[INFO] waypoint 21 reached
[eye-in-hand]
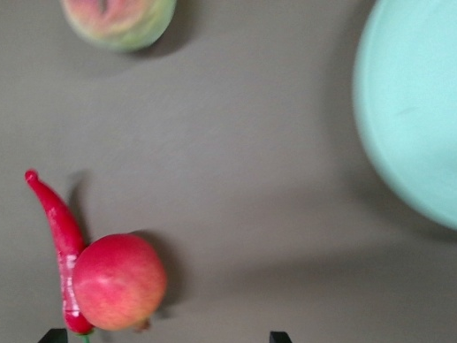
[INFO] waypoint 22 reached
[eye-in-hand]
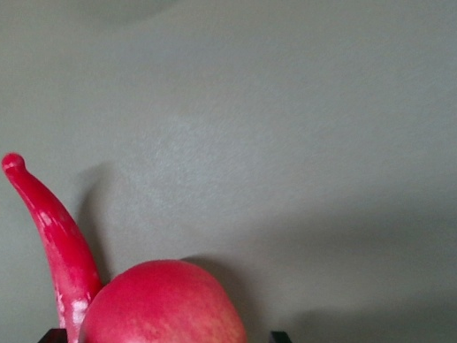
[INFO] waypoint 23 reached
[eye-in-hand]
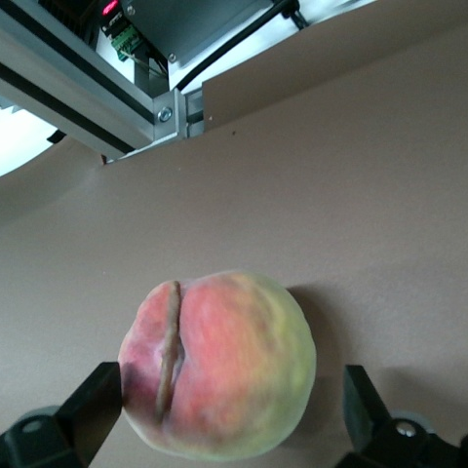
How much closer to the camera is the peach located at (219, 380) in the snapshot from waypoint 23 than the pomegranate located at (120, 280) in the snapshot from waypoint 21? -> 122 mm
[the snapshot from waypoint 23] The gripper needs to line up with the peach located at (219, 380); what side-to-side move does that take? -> left: 4 mm
